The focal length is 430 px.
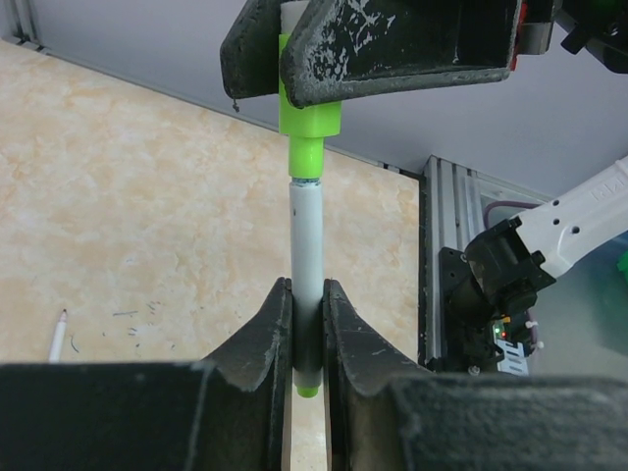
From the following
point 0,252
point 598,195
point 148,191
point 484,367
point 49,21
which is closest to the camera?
point 598,195

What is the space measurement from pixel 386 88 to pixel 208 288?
414 millimetres

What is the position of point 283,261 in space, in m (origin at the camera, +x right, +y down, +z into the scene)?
(-0.039, 0.033, 0.538)

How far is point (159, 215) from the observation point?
528 mm

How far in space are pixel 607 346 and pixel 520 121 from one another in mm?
363

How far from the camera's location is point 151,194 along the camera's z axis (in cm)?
54.3

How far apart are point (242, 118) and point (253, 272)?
297 millimetres

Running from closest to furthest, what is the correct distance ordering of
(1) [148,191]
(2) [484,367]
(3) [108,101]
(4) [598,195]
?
(4) [598,195]
(2) [484,367]
(1) [148,191]
(3) [108,101]

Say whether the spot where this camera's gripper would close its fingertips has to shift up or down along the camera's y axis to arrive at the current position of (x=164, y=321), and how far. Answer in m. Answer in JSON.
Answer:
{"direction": "down", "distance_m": 0.072}

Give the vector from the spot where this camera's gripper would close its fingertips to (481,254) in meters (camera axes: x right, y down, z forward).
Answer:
(0.187, 0.002, 0.321)

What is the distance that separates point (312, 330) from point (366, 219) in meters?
0.51

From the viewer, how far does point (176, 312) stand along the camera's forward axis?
0.46m

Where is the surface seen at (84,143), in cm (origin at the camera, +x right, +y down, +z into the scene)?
(-31.0, -12.4, 56.6)

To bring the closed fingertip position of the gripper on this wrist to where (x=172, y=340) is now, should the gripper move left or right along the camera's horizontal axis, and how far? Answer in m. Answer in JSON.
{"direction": "left", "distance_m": 0.145}

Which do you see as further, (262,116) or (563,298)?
(262,116)

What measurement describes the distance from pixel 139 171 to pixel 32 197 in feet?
0.42

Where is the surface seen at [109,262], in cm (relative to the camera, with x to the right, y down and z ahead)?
(-22.9, 3.0, 47.0)

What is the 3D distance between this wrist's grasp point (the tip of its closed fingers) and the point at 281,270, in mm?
382

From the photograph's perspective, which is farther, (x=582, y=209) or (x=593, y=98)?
(x=593, y=98)

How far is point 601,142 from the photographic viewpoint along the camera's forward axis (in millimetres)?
690

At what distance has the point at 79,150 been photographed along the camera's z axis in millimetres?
555

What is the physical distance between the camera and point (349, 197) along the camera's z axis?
0.64 metres

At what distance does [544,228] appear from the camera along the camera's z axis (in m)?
0.43

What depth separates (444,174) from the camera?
2.444 feet

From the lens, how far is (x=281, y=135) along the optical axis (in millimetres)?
689

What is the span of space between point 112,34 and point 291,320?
2.464 ft
